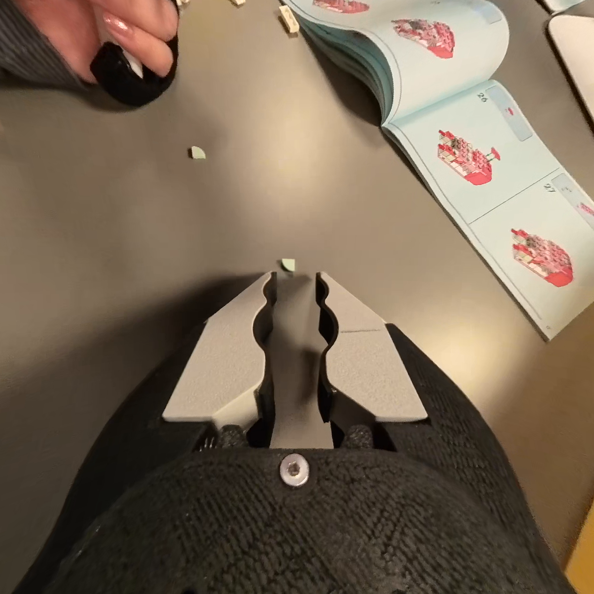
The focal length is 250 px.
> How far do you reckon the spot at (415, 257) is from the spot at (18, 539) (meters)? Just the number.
0.255
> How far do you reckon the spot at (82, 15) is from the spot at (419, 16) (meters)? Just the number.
0.224
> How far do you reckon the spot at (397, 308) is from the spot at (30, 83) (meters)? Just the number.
0.285
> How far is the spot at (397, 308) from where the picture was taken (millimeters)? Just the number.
162
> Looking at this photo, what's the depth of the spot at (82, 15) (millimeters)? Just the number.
143
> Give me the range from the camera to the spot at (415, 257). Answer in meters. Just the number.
0.174
